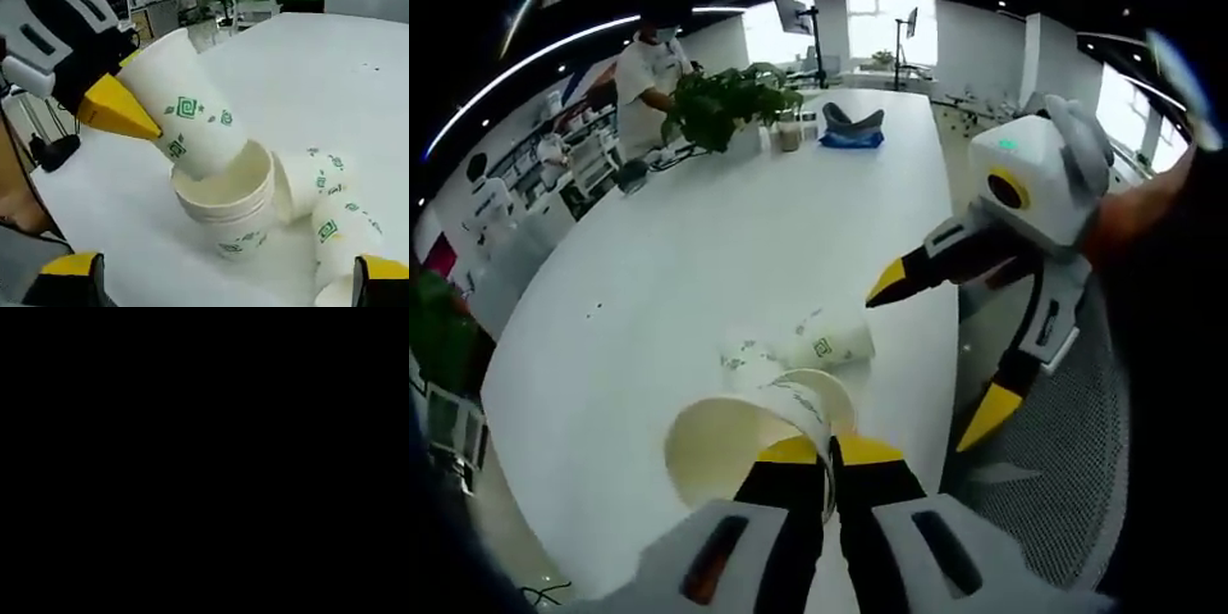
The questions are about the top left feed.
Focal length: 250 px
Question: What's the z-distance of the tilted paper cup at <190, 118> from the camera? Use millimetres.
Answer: The camera is 139 mm from the tilted paper cup at <190, 118>.

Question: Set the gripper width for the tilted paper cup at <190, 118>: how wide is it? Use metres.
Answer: I'd say 0.04 m.

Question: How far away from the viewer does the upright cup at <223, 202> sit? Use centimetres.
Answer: Close to 16 cm.

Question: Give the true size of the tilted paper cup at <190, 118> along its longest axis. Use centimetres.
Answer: It comes to about 8 cm.

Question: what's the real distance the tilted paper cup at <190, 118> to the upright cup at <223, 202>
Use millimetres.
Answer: It's about 62 mm.

